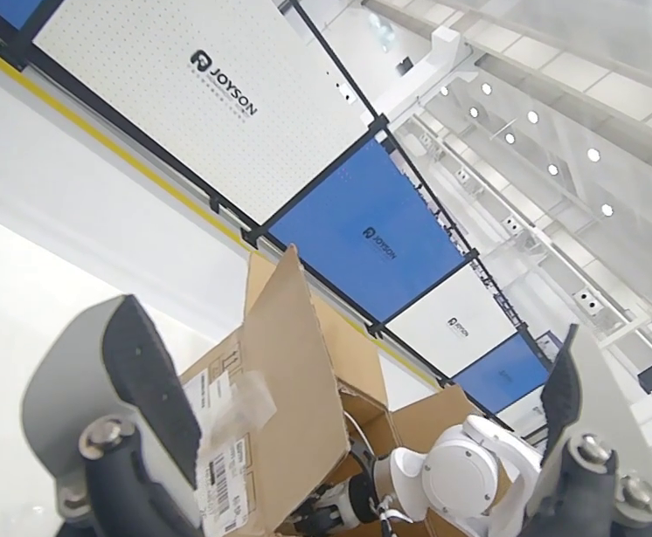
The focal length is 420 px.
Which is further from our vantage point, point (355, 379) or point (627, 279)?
point (627, 279)

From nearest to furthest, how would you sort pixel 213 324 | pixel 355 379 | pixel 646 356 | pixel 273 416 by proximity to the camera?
pixel 273 416
pixel 355 379
pixel 213 324
pixel 646 356

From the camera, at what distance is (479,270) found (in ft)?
12.019

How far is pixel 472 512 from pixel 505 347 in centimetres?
449.5

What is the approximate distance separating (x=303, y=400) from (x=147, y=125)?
8.027 feet

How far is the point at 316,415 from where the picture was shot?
0.894ft

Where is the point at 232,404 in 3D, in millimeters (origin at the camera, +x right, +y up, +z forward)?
(-80, -117, 353)

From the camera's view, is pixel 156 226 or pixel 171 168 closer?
pixel 156 226

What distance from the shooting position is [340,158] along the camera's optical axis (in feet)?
8.959

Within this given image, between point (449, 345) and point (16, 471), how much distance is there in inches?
165.93

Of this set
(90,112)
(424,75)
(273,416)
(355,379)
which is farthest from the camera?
(424,75)

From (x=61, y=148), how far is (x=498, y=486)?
2144 mm

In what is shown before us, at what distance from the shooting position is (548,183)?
7.444 meters

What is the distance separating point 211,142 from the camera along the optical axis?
2.504 metres

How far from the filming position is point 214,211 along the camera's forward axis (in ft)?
9.011

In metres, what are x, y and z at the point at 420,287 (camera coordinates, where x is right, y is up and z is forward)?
(0.839, -0.169, 3.636)

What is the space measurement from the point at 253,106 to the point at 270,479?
2399mm

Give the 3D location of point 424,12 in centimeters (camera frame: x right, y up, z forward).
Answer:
(181.0, 473.5, 790.3)

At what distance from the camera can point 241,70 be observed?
2301 millimetres

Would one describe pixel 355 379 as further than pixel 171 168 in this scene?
No

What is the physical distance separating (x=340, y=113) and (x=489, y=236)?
5.072m

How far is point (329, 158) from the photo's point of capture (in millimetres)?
2716

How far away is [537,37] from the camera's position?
690.8 cm
